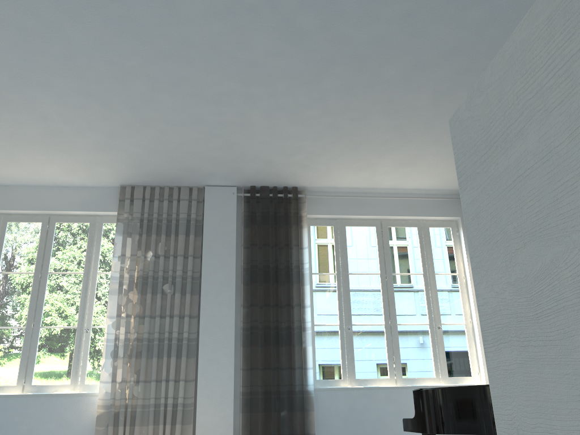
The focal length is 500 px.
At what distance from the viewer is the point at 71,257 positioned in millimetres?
5722

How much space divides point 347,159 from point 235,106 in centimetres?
152

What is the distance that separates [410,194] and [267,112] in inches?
101

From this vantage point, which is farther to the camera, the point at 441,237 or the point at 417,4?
the point at 441,237

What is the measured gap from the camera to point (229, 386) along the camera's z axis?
5198mm

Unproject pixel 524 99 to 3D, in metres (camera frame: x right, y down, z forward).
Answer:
(0.20, -0.11, 0.44)

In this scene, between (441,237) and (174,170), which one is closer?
(174,170)

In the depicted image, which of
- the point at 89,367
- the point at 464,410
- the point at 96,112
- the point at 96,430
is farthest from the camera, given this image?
the point at 89,367

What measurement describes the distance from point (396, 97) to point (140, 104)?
2.24 meters

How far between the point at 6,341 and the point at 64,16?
361cm

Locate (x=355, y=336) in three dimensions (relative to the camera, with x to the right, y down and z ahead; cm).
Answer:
(75, 129, 574)

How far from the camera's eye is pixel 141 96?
4.27 m

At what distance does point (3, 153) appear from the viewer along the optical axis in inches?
202

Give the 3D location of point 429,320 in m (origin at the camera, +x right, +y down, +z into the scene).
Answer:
(1.63, 1.13, 5.89)

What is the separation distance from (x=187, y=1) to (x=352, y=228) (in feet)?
11.7

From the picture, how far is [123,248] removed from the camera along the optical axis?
18.4 feet

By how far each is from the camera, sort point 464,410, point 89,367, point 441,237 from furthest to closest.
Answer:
1. point 441,237
2. point 89,367
3. point 464,410

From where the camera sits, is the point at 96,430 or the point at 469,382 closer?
the point at 96,430

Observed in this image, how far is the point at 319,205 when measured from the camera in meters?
6.15

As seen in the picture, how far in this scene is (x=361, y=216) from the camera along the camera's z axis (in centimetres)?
619

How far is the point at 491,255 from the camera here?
1.61 feet

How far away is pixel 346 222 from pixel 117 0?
3.75 m

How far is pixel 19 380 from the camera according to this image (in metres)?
5.22
